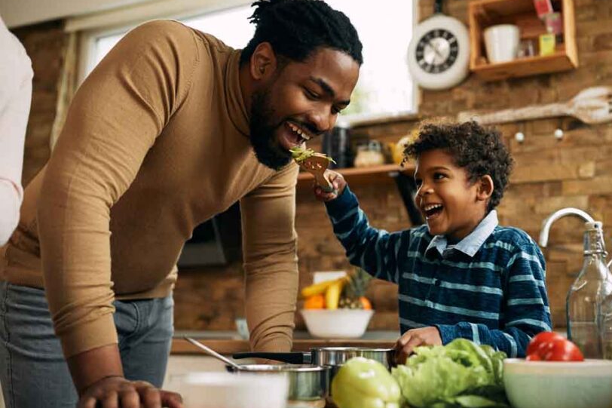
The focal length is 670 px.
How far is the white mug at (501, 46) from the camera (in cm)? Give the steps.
Edges: (501, 24), (501, 63)
Actual span ~ 17.1 cm
Span in the image = 63 - 24 = 39 px
Distance = focal length * actual span / span in the image = 670 * 17.1 / 39 = 293.8 cm
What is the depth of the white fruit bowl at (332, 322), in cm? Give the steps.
Edges: (300, 313), (373, 313)
Actual span ~ 30.8 cm
Span in the image = 373 - 300 = 73 px
Distance = focal length * actual span / span in the image = 670 * 30.8 / 73 = 282.7 cm
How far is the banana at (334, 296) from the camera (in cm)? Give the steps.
Edges: (336, 279), (329, 309)
Actual span ~ 13.9 cm
Span in the image = sqrt((336 - 329)**2 + (309 - 279)**2) = 31 px
Distance = focal length * actual span / span in the image = 670 * 13.9 / 31 = 300.4 cm
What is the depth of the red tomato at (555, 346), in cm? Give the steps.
Edges: (526, 355), (584, 356)
Actual span ~ 7.3 cm
Span in the image = sqrt((584 - 526)**2 + (356 - 355)**2) = 58 px
Distance = focal length * actual span / span in the image = 670 * 7.3 / 58 = 84.3 cm
